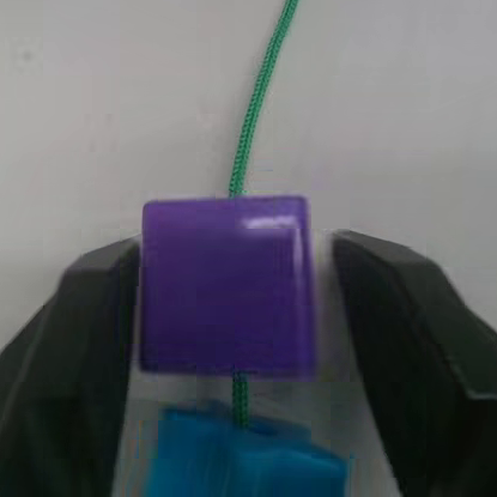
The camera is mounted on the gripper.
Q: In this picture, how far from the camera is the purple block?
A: 3.2 inches
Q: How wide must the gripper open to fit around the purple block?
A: 1.2 inches
